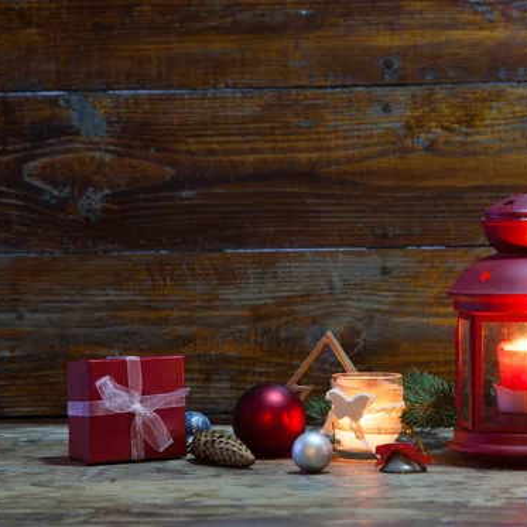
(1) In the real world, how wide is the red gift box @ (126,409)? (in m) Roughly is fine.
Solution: 0.1
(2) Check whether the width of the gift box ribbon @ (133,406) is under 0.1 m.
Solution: yes
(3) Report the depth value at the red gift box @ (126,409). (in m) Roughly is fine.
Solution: 1.3
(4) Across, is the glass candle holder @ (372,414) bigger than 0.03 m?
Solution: yes
